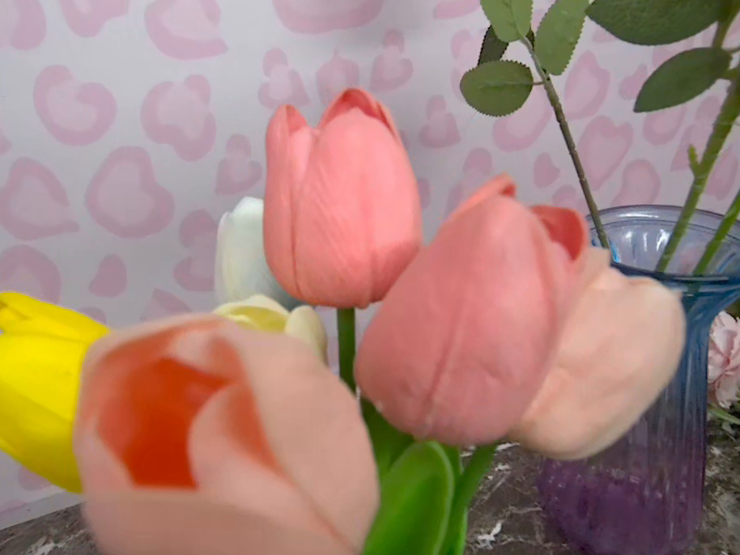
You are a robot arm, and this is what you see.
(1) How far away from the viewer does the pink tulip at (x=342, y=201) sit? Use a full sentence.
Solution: By my estimate, the pink tulip at (x=342, y=201) is 105 mm from the camera.
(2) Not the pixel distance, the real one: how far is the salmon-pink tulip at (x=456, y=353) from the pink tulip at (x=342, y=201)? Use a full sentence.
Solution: The distance separating the salmon-pink tulip at (x=456, y=353) and the pink tulip at (x=342, y=201) is roughly 35 mm.
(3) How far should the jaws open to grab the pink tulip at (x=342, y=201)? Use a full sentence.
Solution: The width across the pink tulip at (x=342, y=201) works out to 31 mm.
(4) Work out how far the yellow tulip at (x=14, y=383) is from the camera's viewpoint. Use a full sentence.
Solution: The yellow tulip at (x=14, y=383) is at a depth of 109 mm.
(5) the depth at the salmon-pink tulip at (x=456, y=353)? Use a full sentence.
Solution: From the viewpoint of this photo, the salmon-pink tulip at (x=456, y=353) is 90 mm away.
